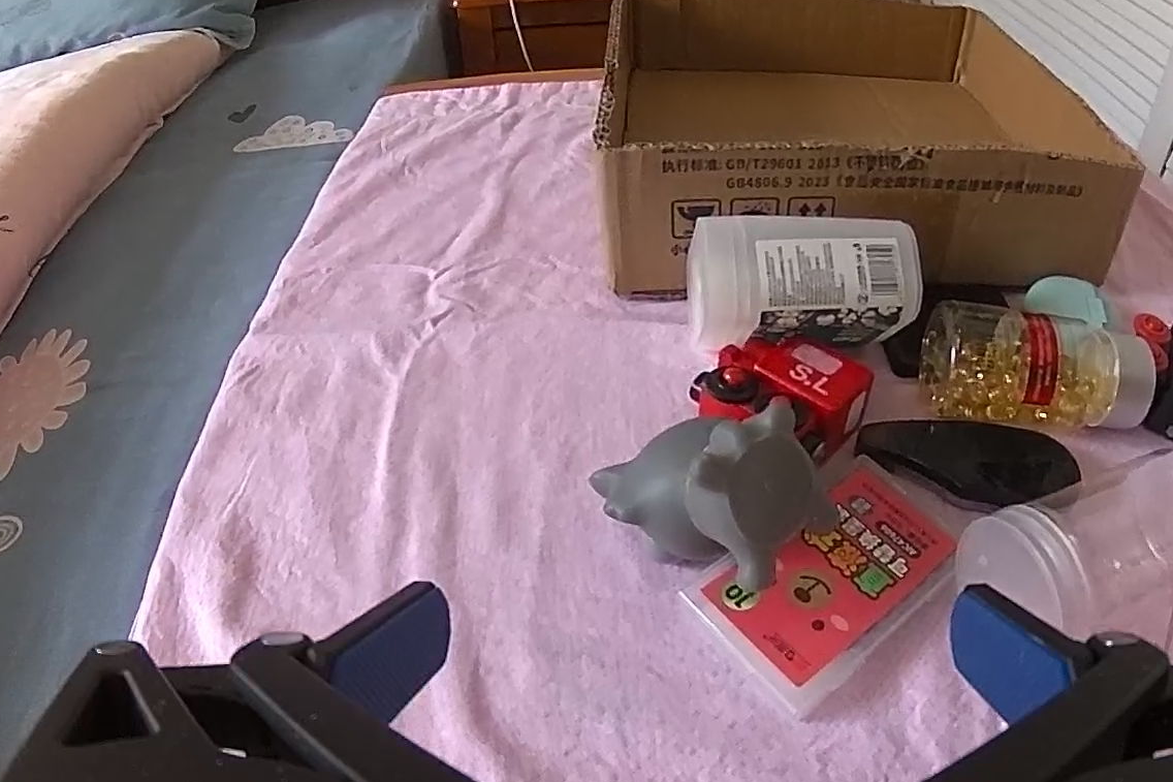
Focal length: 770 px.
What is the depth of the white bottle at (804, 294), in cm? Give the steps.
Actual size ≈ 4.5 cm
Edge pixels: (800, 217), (807, 337)
Apparent size = √((807 − 800)² + (337 − 217)²) = 120 px
Depth = focal length × actual size ÷ apparent size = 770 × 4.5 ÷ 120 = 28.9 cm
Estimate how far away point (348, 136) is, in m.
0.641
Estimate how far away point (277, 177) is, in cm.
58.5
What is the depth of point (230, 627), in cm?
21.9
